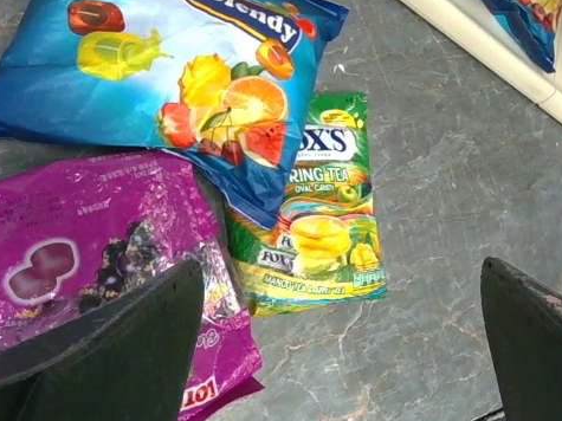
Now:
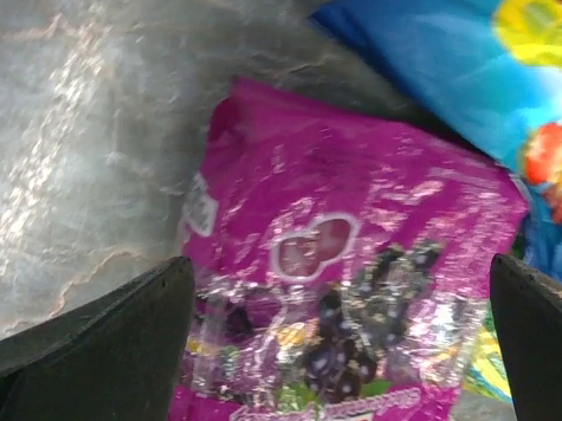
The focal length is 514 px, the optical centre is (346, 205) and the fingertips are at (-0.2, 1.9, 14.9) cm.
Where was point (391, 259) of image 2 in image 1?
[116, 251]
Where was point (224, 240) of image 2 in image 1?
out of view
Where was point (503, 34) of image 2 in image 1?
[90, 70]
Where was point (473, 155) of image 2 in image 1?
[128, 153]
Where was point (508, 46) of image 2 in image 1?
[99, 75]
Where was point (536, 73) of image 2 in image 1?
[131, 81]
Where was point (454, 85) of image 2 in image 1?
[80, 118]
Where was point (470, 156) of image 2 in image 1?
[124, 155]
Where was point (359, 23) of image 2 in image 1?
out of view
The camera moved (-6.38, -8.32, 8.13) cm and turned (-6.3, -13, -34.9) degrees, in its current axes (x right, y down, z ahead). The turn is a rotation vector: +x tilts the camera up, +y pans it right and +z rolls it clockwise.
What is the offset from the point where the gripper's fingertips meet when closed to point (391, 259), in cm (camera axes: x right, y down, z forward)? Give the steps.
Match in image 1: (116, 251)
Lens distortion: small
Without the rotation = (116, 251) rotated by (6.3, 13, 34.9) degrees = (267, 98)
Shift in y = 98 - 259 = -161 px
Pixels from centre = 98 - 205 = -107 px
Depth = (focal length * move down - pixels from centre * move ahead) / shift = (514 * (-8.32) - (-107) * 8.13) / (-161) = (-4276.48 - (-869.91)) / (-161) = -3406.57 / (-161) = 21.2 cm
Right of the camera = (x - centre x) * depth / focal length = (391 - 346) * 21.2 / 514 = 1.9 cm
Down from the camera = (y - centre y) * depth / focal length = (259 - 205) * 21.2 / 514 = 2.2 cm
From the fingertips = (right, down, depth) - fingertips = (1.9, 2.2, 21.2) - (-0.2, 1.9, 14.9) = (2.1, 0.3, 6.3) cm
If I closed now, would that point be between the fingertips? no
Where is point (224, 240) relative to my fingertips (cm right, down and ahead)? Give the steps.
Match in image 1: out of view, so can't triangulate
Depth: about 17.3 cm
Right of the camera = (x - centre x) * depth / focal length = (224 - 346) * 17.3 / 514 = -4.1 cm
Down from the camera = (y - centre y) * depth / focal length = (240 - 205) * 17.3 / 514 = 1.2 cm
From the fingertips = (right, down, depth) - fingertips = (-4.1, 1.2, 17.3) - (-0.2, 1.9, 14.9) = (-3.9, -0.7, 2.4) cm
If I closed now, would that point be between the fingertips? no
